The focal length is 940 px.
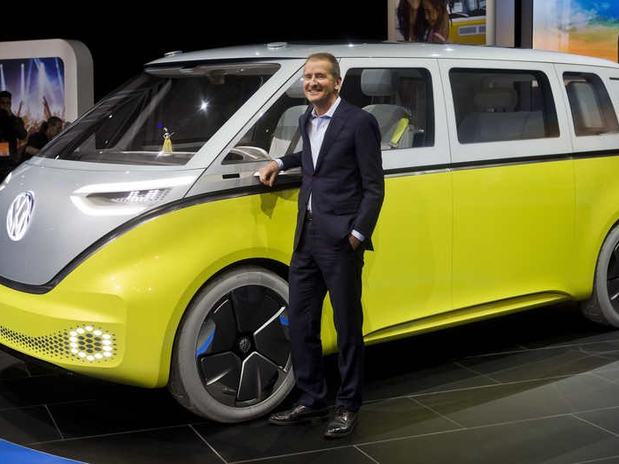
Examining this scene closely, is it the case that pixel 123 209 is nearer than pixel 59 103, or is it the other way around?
pixel 123 209

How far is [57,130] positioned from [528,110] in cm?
597

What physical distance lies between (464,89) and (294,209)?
1.28m

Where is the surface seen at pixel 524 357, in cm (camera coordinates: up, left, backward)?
(-71, -122, -533)

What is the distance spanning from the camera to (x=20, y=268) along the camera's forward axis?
13.5 ft

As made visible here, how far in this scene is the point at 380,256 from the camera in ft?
14.7

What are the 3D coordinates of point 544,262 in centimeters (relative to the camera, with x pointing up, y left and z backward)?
(-17, -132, -526)

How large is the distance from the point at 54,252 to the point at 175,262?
1.73 ft

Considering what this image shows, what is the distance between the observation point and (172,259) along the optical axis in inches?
153

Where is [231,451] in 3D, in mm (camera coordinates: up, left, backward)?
(-915, 325, -3916)

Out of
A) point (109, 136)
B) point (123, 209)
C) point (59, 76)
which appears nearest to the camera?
point (123, 209)

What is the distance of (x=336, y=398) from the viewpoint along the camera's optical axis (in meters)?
4.25

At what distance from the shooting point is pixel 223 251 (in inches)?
158

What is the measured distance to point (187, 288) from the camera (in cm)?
391

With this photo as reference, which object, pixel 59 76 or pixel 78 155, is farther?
pixel 59 76

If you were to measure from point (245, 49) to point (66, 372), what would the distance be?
1.80 metres

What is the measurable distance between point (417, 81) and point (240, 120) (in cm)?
110

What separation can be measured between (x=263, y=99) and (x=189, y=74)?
0.63 meters

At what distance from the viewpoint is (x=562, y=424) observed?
13.9 feet

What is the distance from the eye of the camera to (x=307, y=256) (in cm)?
405

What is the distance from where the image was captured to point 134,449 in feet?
13.0

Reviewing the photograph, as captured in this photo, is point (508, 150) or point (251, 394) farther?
point (508, 150)

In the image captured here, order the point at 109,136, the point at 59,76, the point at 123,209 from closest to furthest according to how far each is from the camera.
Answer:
1. the point at 123,209
2. the point at 109,136
3. the point at 59,76
